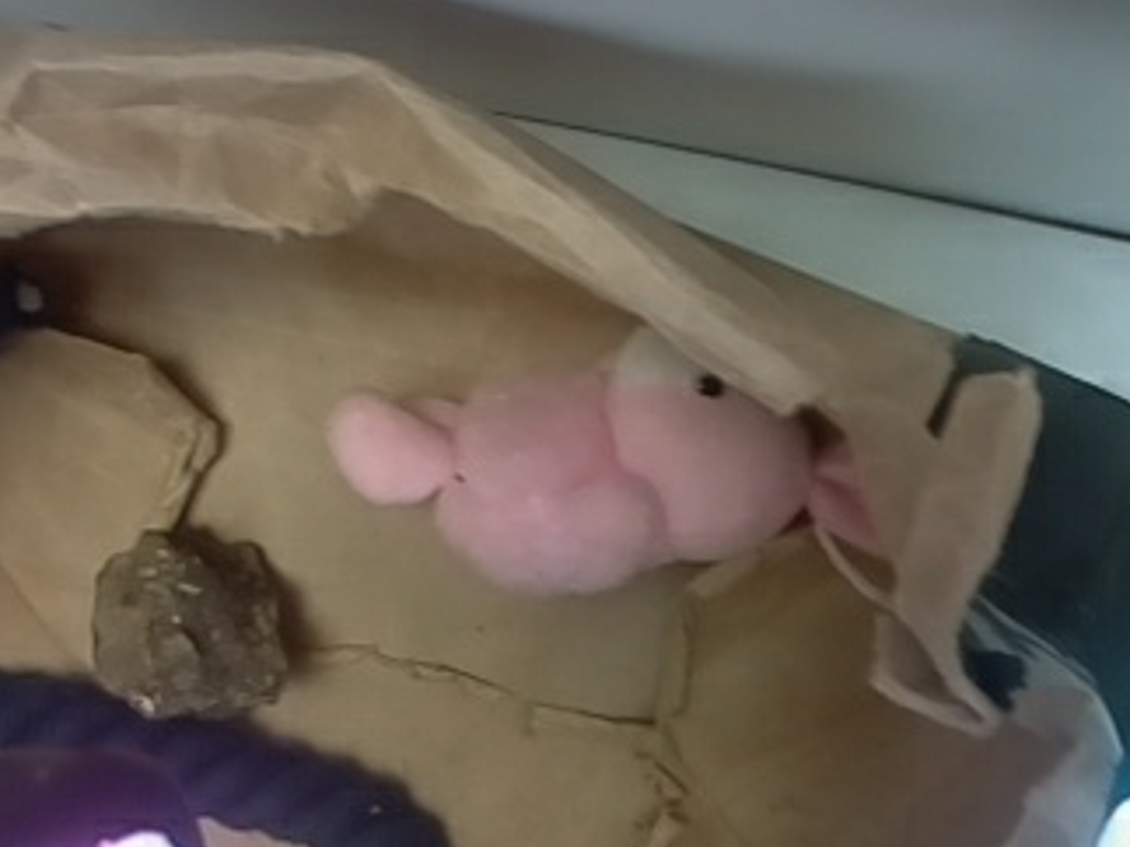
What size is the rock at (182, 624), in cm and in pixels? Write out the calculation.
True size ≈ 3.2 cm
Edge pixels: (96, 624), (281, 624)
Size in pixels = 281 - 96 = 185 px
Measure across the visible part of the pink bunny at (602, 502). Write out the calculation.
True size ≈ 3.4 cm
Edge pixels: (581, 372), (615, 583)
Size in pixels = √((615 - 581)² + (583 - 372)²) = 214 px
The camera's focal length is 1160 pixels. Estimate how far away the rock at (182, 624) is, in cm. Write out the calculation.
Depth = focal length · true size / size in pixels = 1160 · 3.2 / 185 = 20.1 cm
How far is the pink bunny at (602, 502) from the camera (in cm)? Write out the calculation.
Depth = focal length · true size / size in pixels = 1160 · 3.4 / 214 = 18.4 cm
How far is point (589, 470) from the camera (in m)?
0.18
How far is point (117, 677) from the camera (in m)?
0.21
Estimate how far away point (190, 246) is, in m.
0.21
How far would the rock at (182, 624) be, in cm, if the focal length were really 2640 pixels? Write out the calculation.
Depth = focal length · true size / size in pixels = 2640 · 3.2 / 185 = 45.7 cm
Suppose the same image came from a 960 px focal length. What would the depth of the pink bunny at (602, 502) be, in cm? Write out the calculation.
Depth = focal length · true size / size in pixels = 960 · 3.4 / 214 = 15.3 cm
